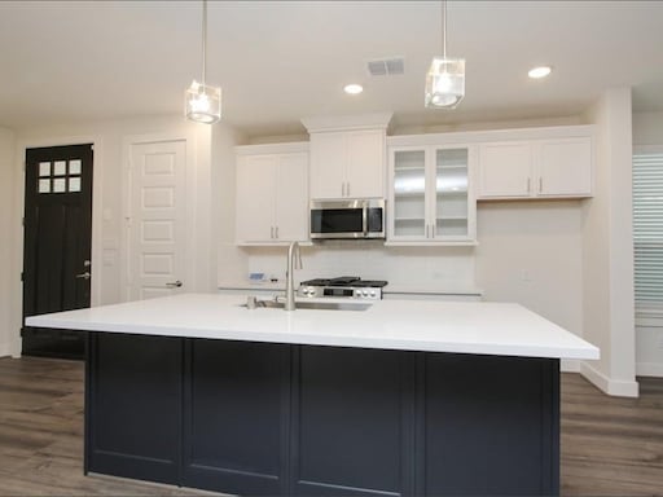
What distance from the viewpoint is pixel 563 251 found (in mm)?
4071

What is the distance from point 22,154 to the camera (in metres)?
4.73

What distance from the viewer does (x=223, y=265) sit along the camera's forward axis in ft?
14.4

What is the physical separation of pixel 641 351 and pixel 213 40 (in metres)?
4.65

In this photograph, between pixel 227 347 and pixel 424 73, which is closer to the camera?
pixel 227 347

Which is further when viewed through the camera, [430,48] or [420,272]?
[420,272]

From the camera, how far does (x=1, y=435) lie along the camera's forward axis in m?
2.72

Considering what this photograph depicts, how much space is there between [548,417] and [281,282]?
3287mm

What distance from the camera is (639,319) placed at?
3979 mm

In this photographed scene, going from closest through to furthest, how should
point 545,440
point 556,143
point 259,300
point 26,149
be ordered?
point 545,440
point 259,300
point 556,143
point 26,149

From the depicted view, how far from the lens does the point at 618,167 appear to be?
134 inches

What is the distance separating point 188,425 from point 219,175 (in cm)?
276

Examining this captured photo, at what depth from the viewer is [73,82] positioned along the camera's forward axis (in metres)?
3.45

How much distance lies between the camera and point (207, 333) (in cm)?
168

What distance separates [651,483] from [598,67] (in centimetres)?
275

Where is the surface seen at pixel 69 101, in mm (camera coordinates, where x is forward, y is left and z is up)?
(3884, 2415, 1355)

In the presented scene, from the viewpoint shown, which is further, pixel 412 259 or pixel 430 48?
pixel 412 259

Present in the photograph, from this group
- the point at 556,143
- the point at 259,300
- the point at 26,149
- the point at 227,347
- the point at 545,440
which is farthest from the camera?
the point at 26,149

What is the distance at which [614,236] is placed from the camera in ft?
11.1

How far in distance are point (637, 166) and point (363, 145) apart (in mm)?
2709

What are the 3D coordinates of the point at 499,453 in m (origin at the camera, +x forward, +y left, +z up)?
(1.70, -0.70, -0.85)

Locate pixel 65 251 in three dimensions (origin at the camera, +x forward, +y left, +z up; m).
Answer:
(4.54, 2.87, -0.04)

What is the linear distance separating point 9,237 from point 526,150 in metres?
5.58
